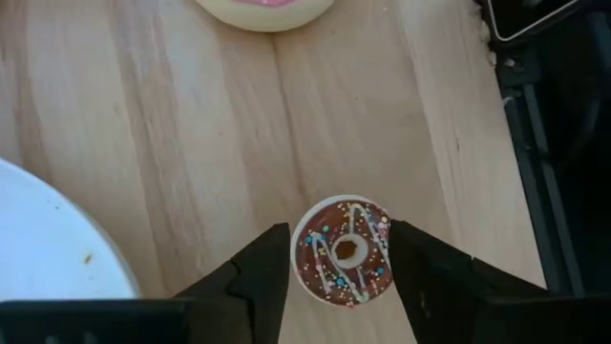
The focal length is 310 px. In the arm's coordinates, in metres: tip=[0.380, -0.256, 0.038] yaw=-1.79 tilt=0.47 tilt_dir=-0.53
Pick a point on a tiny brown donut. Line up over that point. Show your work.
Tiny brown donut: at (345, 250)
Where the gripper would land: (322, 224)
Gap right in the picture ≈ 0.010 m
Gap up in the picture ≈ -0.012 m
Picture right, in the arm's axes = (cos(yaw), sin(yaw)) = (cos(-1.79), sin(-1.79)) = (-0.217, -0.976)
Picture up, in the arm's axes = (-sin(yaw), cos(yaw)) = (0.976, -0.217)
Move = gap right · picture right + gap up · picture up = 0.010 · (-0.217, -0.976) + (-0.012) · (0.976, -0.217) = (-0.014, -0.007) m
Goal = tip + move = (0.380, -0.256) + (-0.014, -0.007) = (0.366, -0.263) m
Length of the move = √((-0.014)² + (-0.007)²) = 0.016 m
Lined up already (within 0.02 m)? 0.016 < 0.02, so yes
